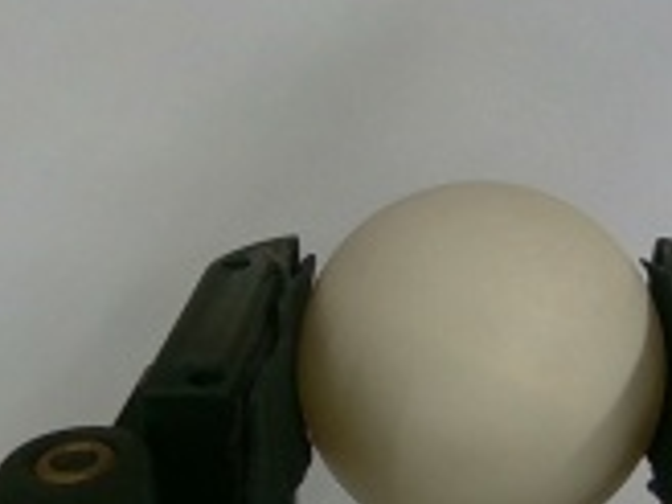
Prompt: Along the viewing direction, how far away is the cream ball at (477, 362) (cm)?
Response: 8.2 centimetres

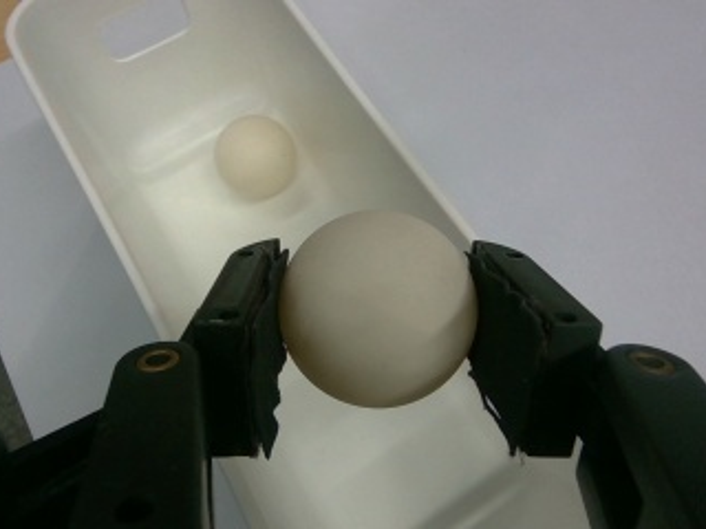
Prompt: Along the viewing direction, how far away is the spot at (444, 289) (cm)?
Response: 9.1 centimetres

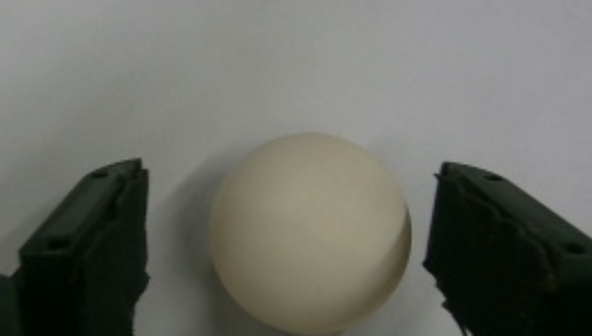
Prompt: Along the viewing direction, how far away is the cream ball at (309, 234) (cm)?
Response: 8.4 centimetres

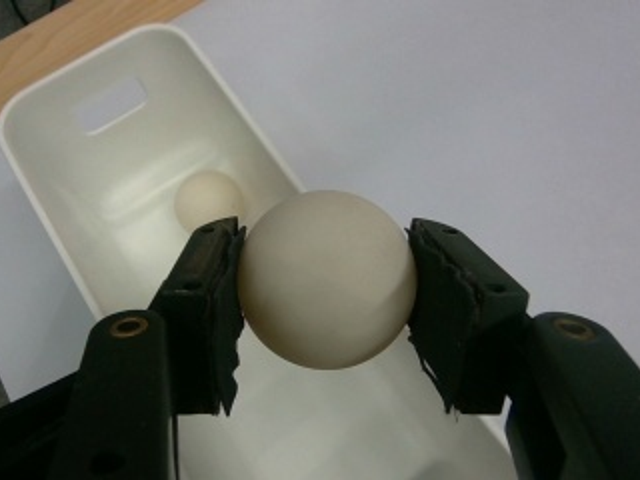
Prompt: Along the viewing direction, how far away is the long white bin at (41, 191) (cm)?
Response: 18.6 centimetres

